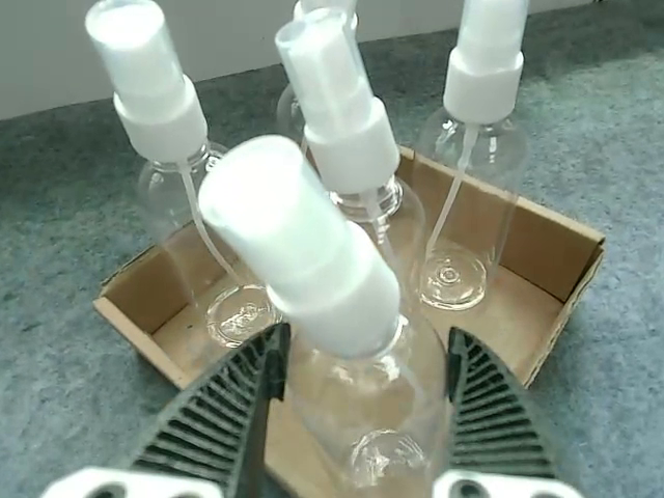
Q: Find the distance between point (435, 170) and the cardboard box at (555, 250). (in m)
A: About 0.071 m.
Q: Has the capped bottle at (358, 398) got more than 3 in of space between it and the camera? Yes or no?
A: yes
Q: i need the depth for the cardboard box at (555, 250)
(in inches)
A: The depth is 8.0 in.
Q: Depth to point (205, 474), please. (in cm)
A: Its depth is about 7.5 cm.
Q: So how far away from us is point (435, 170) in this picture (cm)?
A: Maybe 17.5 cm.
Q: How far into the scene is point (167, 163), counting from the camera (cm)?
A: The depth is 14.1 cm.
